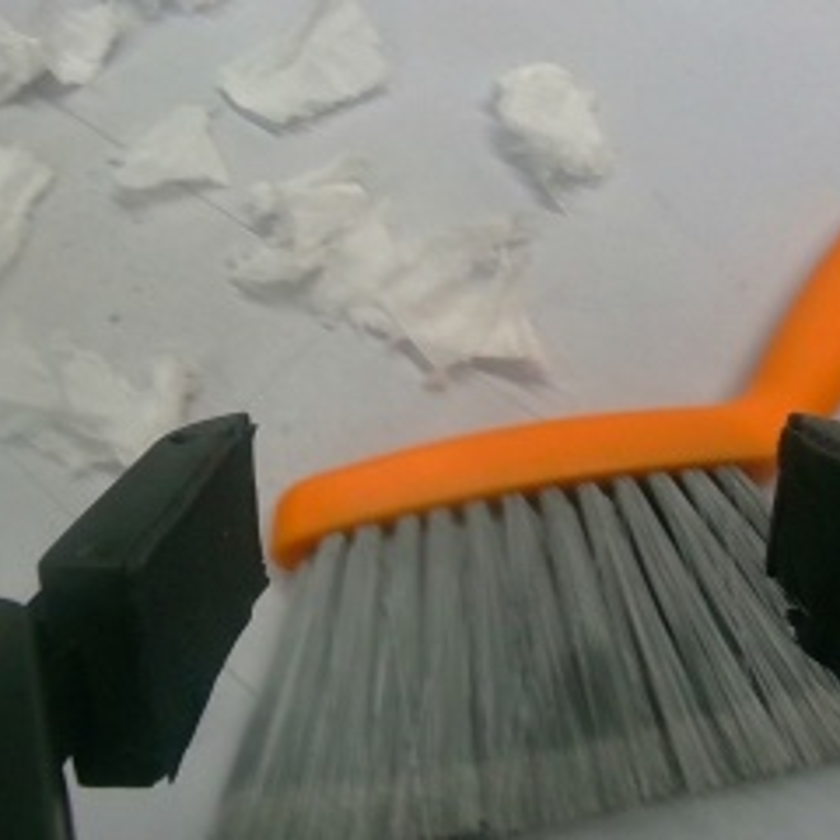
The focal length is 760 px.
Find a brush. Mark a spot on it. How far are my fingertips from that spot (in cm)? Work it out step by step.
Where the fingertips would meet: at (506, 477), depth ≈ 11.2 cm
Brush: at (544, 670), depth ≈ 14.5 cm
Forward = object depth − fingertip depth = 14.5 − 11.2 = 3.3 cm
Right of the fingertips ≈ 1.0 cm
Down from the fingertips ≈ 3.9 cm
Straight-line distance = √(forward² + right² + down²) = √(3.3² + 1.0² + 3.9²) = 5.2 cm
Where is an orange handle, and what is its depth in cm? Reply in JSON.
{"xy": [516, 460], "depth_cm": 16.3}
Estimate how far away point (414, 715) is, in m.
0.145
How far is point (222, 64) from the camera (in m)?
0.266
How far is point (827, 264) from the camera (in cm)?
19.9
